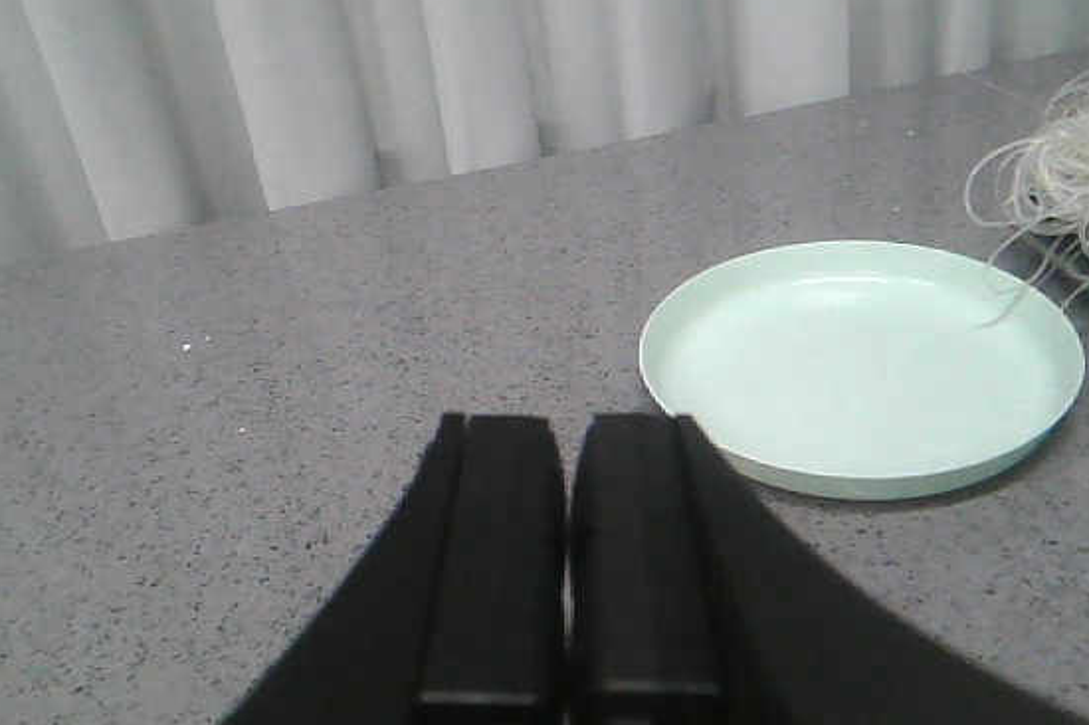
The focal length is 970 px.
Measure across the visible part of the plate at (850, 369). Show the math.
Actual size ~ 17.8 cm
Edge pixels: (642, 370), (1084, 370)
Apparent size = 1084 - 642 = 442 px
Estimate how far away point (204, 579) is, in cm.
38.1
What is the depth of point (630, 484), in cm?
10.1
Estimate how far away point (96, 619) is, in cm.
37.0
